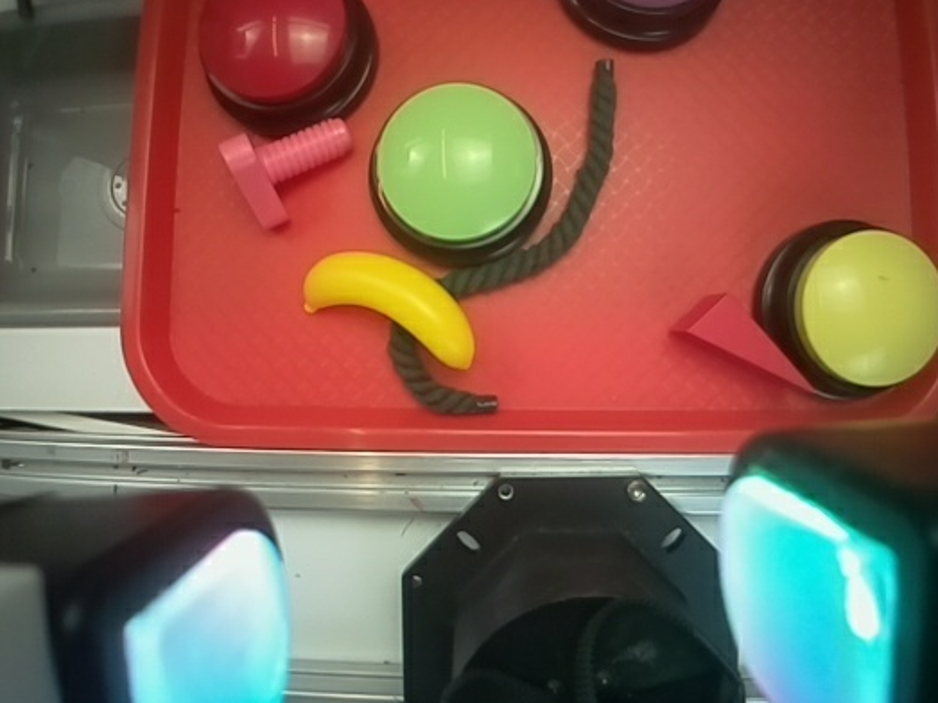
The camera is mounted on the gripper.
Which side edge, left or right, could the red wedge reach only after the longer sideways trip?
left

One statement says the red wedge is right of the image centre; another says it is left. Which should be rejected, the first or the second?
the second

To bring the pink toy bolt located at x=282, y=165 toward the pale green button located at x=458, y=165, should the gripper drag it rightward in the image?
yes

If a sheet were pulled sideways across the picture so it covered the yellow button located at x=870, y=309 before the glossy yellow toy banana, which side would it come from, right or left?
right

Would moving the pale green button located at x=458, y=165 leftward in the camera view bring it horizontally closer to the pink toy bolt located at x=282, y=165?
yes

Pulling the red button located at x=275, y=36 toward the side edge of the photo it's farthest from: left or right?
right

